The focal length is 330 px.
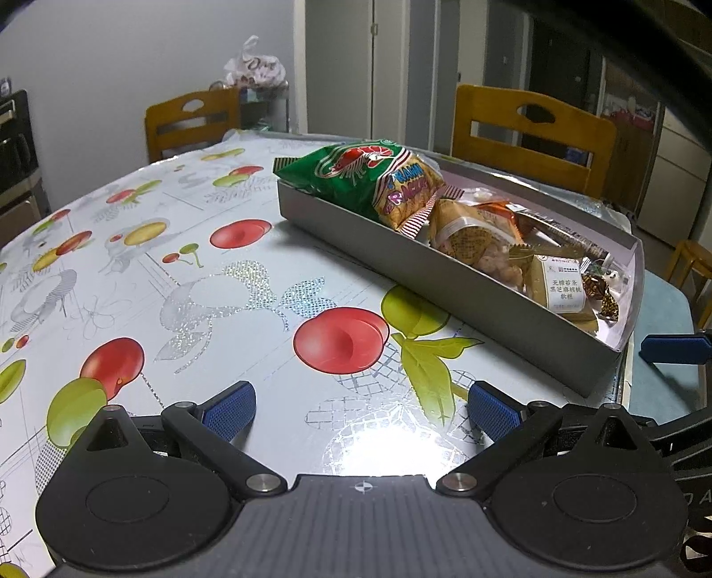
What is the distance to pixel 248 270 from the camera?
245mm

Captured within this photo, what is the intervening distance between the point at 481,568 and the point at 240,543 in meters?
0.037

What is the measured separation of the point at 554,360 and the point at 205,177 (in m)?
0.501

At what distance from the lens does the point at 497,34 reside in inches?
96.22

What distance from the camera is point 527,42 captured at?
104.66 inches

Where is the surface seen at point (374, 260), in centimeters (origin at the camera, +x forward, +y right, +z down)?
(23.4, 0.7, -3.0)

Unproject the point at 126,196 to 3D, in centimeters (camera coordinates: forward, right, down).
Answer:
(42.0, -38.7, -17.3)

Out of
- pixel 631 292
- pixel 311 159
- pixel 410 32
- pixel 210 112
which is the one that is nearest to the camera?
pixel 631 292

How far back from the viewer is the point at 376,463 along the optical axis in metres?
0.131

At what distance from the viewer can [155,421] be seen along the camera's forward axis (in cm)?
8.5

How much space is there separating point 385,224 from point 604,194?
3620 millimetres

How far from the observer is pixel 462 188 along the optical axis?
35.3 cm

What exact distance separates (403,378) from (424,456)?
0.046 meters

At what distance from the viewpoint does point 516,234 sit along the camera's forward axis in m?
0.236

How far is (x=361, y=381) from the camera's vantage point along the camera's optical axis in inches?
6.54

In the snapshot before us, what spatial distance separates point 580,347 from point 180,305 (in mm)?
251

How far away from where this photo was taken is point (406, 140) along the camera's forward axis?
2.338 metres

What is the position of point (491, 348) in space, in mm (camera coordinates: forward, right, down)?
(183, 74, 27)

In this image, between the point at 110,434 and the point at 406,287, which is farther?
the point at 406,287

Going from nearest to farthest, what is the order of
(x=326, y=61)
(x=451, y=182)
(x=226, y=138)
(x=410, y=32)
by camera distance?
(x=451, y=182) < (x=226, y=138) < (x=410, y=32) < (x=326, y=61)

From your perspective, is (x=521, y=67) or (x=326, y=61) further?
(x=521, y=67)

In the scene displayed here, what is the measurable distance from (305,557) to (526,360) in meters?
0.172

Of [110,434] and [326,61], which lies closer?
[110,434]
